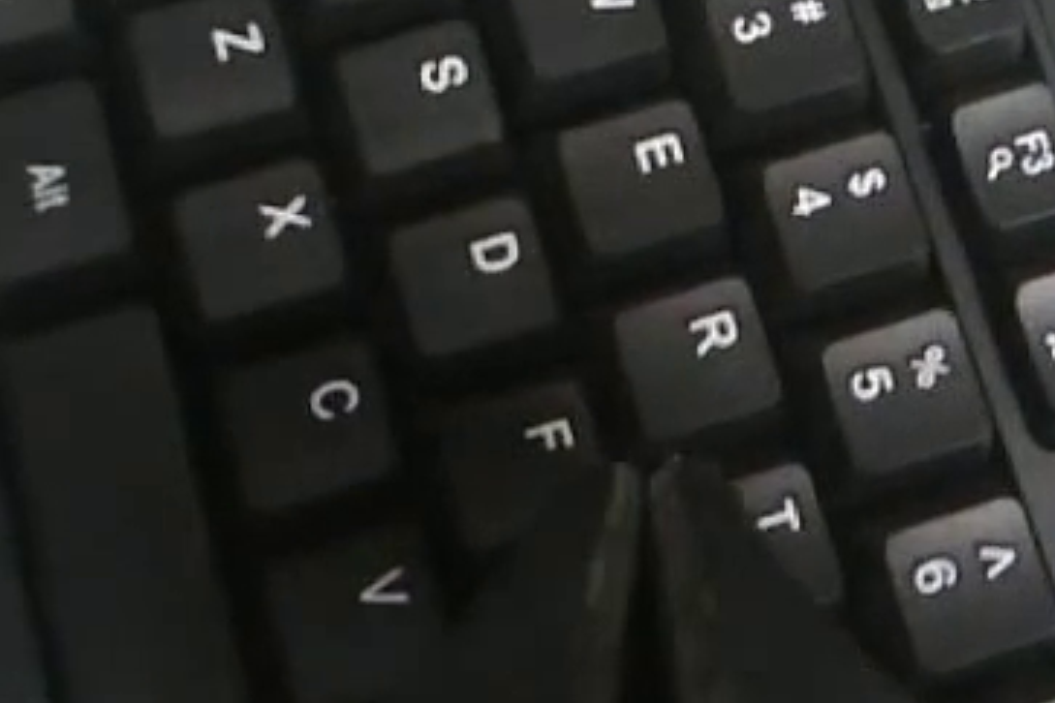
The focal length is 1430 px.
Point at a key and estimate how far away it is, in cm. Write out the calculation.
Location: (120, 553)
Edge pixels: (42, 611), (217, 570)
Size in pixels = sqrt((217 - 42)^2 + (611 - 570)^2) = 180 px
True size: about 1.7 cm
Depth = focal length * true size / size in pixels = 1430 * 1.7 / 180 = 13.5 cm
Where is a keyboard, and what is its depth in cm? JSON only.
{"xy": [373, 65], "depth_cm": 14.6}
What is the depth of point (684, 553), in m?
0.097
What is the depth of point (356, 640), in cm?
13.5
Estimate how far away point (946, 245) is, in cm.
14.7
